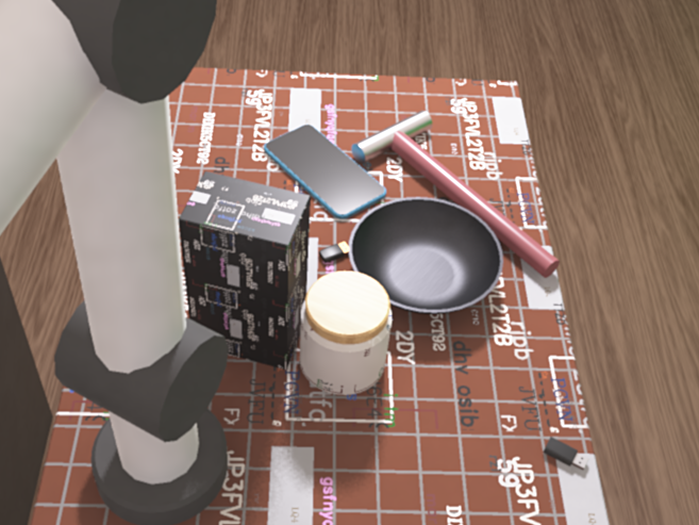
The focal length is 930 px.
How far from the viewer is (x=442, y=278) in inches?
39.87

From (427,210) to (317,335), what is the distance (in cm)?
25.8

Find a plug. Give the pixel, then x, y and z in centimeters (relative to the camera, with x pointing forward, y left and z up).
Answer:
[565,454], at (87.0, -20.2, -17.9)

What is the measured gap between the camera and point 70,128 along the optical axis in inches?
18.27

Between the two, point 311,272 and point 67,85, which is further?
point 311,272

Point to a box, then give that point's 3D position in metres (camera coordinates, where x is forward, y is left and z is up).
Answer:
[247,264], at (0.821, 0.090, -0.002)

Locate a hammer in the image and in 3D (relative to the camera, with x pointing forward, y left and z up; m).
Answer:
(452, 186), at (1.083, -0.120, 0.088)

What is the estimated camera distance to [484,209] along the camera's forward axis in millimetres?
1059

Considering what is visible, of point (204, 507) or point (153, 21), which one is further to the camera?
point (204, 507)

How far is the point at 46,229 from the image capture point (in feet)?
7.366

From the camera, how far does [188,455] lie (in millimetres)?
795

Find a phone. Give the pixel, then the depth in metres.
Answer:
(325, 171), 1.108 metres

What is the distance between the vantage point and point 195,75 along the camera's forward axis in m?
1.229

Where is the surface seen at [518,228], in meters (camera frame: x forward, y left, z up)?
(1.043, -0.190, 0.038)

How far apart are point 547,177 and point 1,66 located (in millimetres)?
2163

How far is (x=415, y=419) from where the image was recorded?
896 mm

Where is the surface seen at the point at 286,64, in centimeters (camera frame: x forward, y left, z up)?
(273.7, 18.5, 58.4)

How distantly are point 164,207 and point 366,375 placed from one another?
1.194 ft

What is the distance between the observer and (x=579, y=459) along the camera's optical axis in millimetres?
870

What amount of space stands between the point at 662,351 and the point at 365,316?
1445mm
